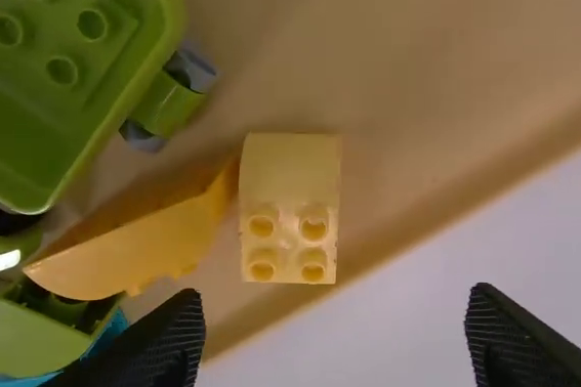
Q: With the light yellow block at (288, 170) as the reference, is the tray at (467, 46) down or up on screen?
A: up
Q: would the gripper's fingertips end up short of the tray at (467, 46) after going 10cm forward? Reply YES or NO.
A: NO
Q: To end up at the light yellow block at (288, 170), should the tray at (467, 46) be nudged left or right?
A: left
